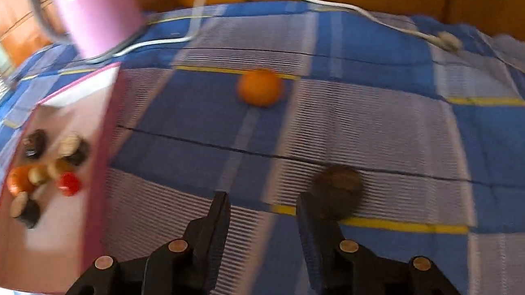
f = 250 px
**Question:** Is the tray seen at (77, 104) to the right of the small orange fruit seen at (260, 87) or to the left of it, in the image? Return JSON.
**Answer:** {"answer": "left"}

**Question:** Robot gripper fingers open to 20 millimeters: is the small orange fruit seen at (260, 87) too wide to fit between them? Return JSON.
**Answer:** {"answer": true}

